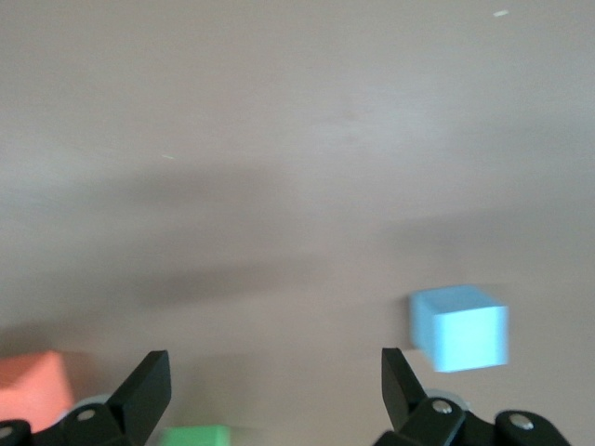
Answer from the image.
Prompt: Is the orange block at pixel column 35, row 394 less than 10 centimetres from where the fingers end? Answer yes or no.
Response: no

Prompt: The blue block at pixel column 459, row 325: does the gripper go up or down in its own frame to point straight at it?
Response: down

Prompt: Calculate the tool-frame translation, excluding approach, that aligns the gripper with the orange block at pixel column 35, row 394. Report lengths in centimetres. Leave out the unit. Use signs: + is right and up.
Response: -22.8, -11.3

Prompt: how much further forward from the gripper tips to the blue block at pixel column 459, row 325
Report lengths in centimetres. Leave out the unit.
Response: 15.5

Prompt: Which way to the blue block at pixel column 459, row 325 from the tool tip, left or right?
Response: right

